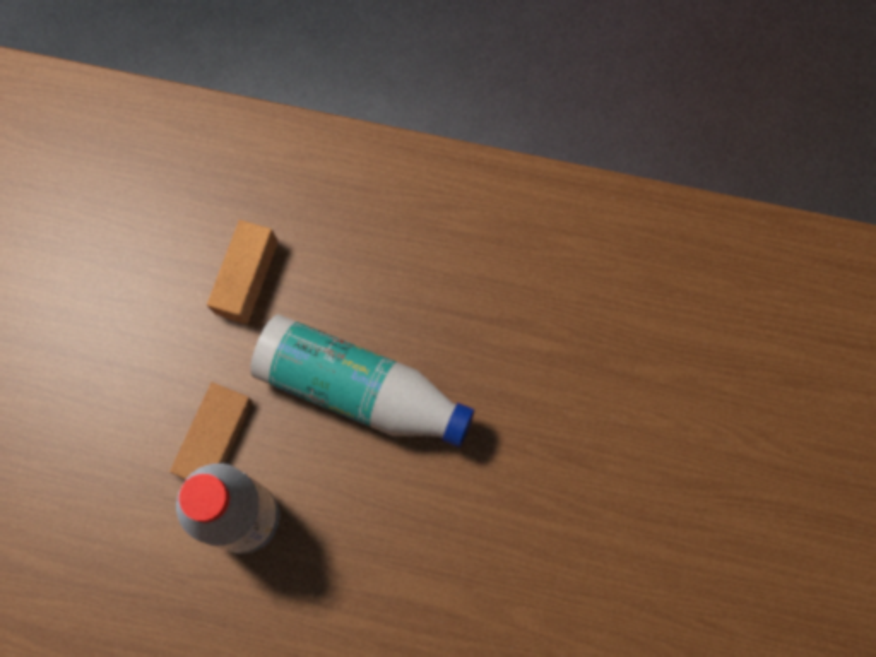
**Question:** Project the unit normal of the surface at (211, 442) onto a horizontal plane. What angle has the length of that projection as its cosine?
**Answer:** around 90°

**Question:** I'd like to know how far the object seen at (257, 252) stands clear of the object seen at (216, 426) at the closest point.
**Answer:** around 5.2 centimetres

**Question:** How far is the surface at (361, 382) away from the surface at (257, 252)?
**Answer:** around 13.9 centimetres

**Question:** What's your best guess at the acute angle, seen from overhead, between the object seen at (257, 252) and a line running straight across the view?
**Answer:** around 72°

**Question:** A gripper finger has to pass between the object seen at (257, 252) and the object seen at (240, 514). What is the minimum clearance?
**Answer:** around 12.1 centimetres

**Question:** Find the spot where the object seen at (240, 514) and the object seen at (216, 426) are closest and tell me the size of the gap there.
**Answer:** around 0.4 centimetres

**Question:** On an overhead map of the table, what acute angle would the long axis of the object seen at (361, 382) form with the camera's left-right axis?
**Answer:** around 23°

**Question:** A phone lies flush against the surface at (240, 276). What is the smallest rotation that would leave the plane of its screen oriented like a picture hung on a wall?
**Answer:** around 90°

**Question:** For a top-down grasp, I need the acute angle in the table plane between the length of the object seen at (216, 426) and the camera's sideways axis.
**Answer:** around 68°

